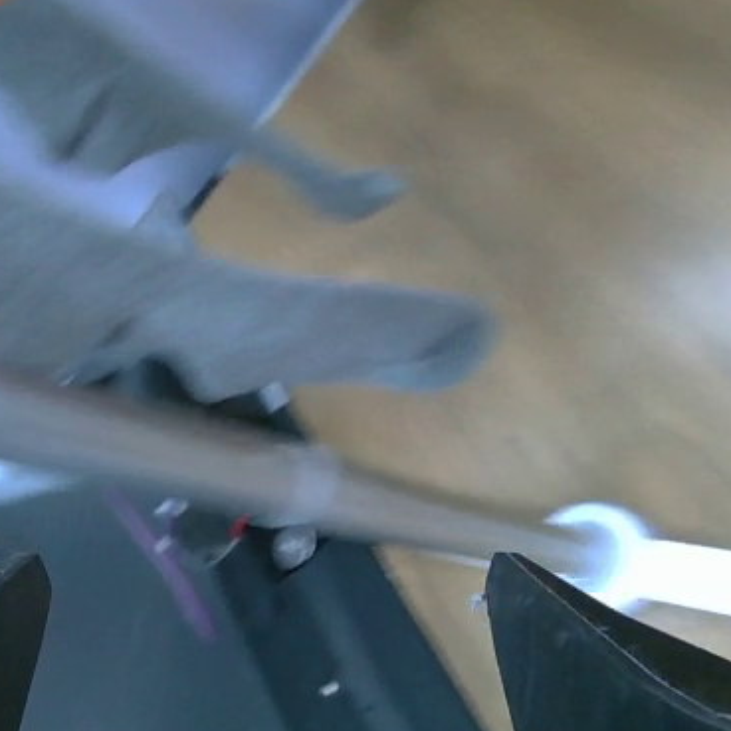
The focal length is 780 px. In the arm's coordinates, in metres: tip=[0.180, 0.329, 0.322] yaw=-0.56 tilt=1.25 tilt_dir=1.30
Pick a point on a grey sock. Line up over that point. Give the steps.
Grey sock: pixel (151, 306)
Spot straight below the gripper: (689, 636)
Offset right in the picture: about -0.096 m
Offset up in the picture: about 0.108 m
Picture right, in the arm's axes = (cos(yaw), sin(yaw)) = (cos(-0.56), sin(-0.56)) = (0.847, -0.531)
Picture up, in the arm's axes = (-sin(yaw), cos(yaw)) = (0.531, 0.847)
Move = offset right * picture right + offset up * picture up = -0.096 * (0.847, -0.531) + 0.108 * (0.531, 0.847) = (-0.024, 0.142) m
New position = tip + move = (0.180, 0.329) + (-0.024, 0.142) = (0.156, 0.471) m
Length of the move = sqrt((-0.024)^2 + 0.142^2) = 0.144 m
Lined up to begin with (within 0.02 m)? 0.144 >= 0.02, so no
